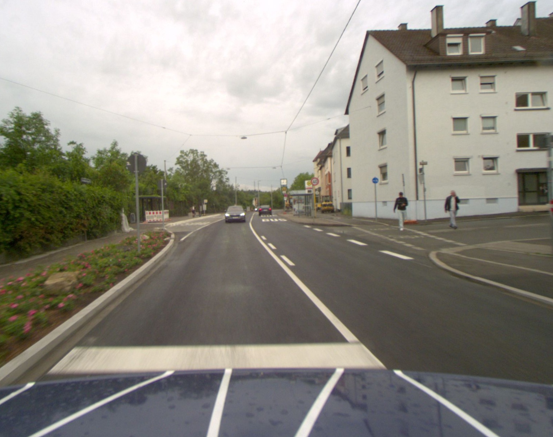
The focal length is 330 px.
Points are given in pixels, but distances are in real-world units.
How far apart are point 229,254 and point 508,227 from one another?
1296 cm

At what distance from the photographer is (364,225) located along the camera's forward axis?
69.6ft

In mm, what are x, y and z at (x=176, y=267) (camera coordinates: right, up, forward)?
(-2760, -1308, 8668)

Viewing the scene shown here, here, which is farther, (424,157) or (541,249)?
(424,157)

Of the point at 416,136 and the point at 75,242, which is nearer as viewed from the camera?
the point at 75,242

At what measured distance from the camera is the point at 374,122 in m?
27.2

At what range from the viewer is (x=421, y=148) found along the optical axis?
22.6 meters

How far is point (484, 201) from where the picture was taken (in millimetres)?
23400

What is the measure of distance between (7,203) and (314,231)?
45.1ft

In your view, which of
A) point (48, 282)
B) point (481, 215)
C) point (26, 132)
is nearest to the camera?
point (48, 282)

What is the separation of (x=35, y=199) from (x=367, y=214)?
25.3 metres

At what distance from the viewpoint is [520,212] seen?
22.8m

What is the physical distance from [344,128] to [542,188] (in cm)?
2496

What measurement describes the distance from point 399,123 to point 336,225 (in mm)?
8433

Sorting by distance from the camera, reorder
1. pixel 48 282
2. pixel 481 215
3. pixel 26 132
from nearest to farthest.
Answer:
pixel 48 282
pixel 26 132
pixel 481 215

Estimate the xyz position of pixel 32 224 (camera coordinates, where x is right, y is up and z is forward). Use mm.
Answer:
(-7314, -207, 8908)

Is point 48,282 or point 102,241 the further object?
point 102,241

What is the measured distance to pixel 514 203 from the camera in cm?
2369

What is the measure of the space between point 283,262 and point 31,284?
584 cm

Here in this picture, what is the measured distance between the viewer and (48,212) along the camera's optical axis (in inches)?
389

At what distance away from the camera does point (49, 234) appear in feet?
33.3

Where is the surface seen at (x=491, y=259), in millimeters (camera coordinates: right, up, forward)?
(5250, -997, 9208)

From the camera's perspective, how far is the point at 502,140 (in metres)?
23.4
